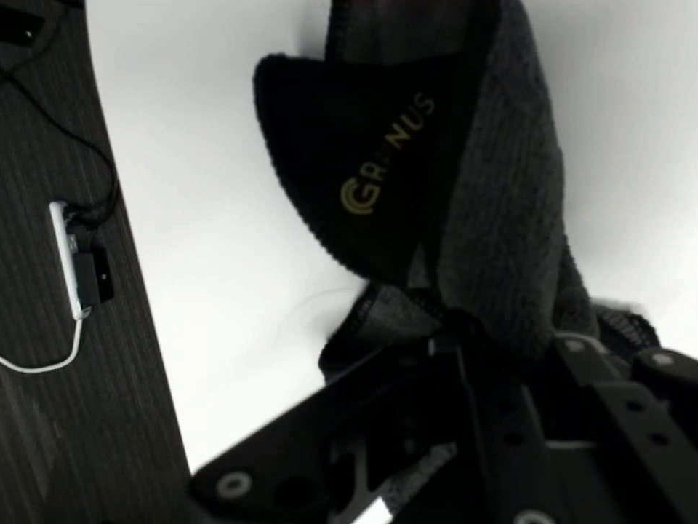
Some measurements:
Prompt: Farther one, the surface at 470,241 or the surface at 161,24?
A. the surface at 470,241
B. the surface at 161,24
Response: B

Prompt: Range to the bunched grey-and-black fabric cloth at 502,217?
A. 25.5 cm
B. 11.6 cm
Response: B

Prompt: How far away from the viewer does the surface at 398,144 sit?
A. 27.9 cm
B. 14.4 cm
Response: B

